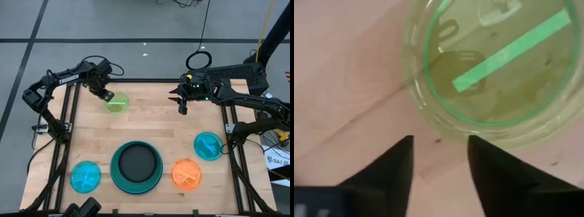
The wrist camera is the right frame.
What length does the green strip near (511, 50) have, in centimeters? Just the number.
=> 9.6
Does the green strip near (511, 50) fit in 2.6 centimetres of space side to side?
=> Yes
